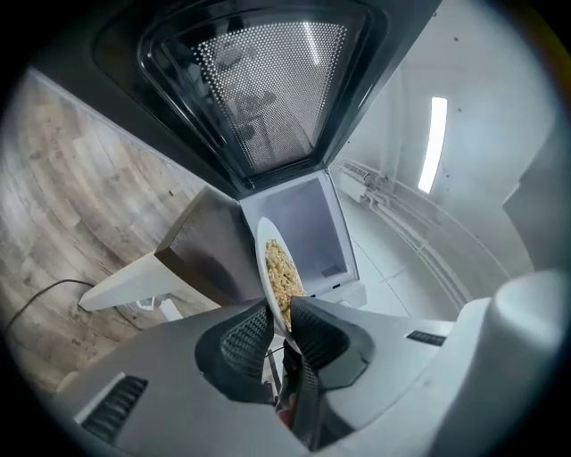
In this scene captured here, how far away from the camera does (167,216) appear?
86.9 centimetres

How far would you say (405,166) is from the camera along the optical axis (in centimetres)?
191.9

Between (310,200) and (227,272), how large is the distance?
1.527 feet

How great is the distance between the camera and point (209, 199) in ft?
0.66

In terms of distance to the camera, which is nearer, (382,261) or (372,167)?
(382,261)

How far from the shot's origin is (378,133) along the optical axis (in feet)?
7.09

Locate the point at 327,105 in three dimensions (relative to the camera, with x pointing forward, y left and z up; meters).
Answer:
(0.119, -0.048, 0.138)

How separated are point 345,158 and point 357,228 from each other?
6.046 feet

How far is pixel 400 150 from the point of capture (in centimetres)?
184.9

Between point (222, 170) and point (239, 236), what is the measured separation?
15.1 centimetres

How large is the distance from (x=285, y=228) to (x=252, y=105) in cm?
50.6

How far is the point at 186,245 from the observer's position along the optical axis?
114 millimetres

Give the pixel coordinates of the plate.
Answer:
(278, 277)

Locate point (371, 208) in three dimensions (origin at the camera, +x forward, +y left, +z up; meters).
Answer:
(2.557, -1.827, 0.394)

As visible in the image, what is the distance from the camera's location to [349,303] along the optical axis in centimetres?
32.8

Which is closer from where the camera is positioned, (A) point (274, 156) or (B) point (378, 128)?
(A) point (274, 156)

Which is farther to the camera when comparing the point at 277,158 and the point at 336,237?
the point at 336,237

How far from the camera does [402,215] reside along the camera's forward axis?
88.16 inches
